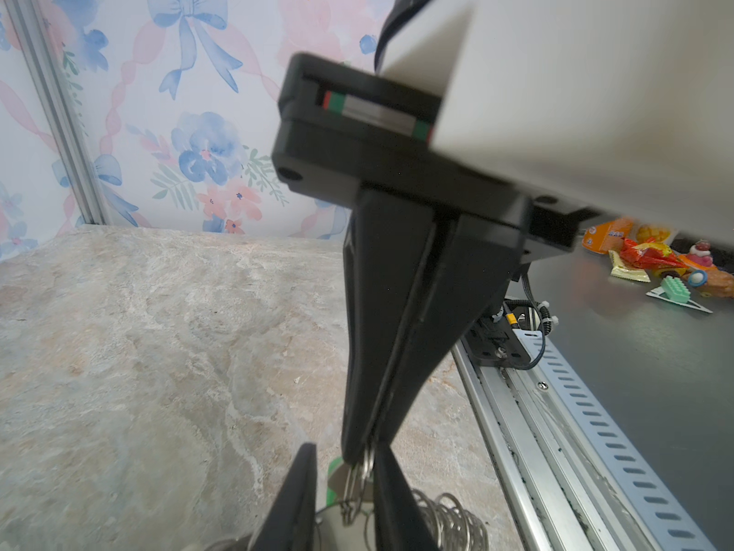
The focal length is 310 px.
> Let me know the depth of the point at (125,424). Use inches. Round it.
about 10 inches
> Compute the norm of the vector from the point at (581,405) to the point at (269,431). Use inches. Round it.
about 13 inches
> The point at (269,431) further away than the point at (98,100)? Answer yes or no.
no
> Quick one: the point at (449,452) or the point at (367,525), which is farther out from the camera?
the point at (449,452)
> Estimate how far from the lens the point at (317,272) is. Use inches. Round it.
about 21 inches
